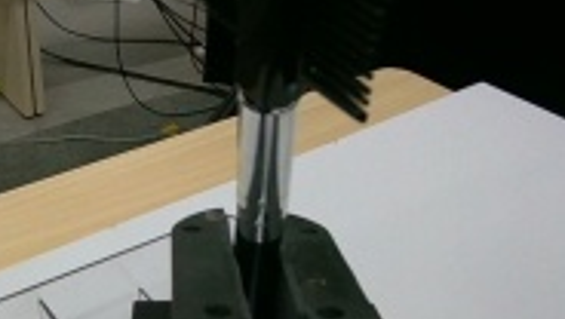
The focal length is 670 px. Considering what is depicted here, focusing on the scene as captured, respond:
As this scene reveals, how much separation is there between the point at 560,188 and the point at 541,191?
1.6 cm

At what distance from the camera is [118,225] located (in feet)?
1.34

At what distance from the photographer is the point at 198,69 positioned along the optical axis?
210.9cm

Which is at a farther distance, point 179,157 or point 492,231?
point 179,157

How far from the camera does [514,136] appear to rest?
57.2 cm

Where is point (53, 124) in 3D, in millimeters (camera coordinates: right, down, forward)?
(-610, -96, 1722)

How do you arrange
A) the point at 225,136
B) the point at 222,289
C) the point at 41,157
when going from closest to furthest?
the point at 222,289, the point at 225,136, the point at 41,157

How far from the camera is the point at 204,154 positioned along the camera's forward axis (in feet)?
1.73

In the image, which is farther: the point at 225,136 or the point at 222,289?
the point at 225,136

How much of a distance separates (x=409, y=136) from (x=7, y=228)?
31.6 cm

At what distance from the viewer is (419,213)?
46.4 cm

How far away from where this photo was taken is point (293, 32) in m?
0.09

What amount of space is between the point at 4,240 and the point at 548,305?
33.4 cm

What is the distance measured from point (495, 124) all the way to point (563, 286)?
0.642 ft

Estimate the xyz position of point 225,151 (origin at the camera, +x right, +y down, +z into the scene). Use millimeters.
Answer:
(-46, -6, 532)

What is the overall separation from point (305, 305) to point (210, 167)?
0.43 meters

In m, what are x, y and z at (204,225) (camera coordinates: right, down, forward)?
(-0.014, 0.012, 0.115)

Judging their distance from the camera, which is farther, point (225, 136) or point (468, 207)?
point (225, 136)

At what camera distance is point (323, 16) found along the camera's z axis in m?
0.09

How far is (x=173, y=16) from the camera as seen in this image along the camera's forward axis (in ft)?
7.07

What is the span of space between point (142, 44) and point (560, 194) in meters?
1.87

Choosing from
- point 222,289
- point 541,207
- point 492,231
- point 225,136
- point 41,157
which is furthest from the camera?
point 41,157

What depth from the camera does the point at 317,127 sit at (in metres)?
0.59
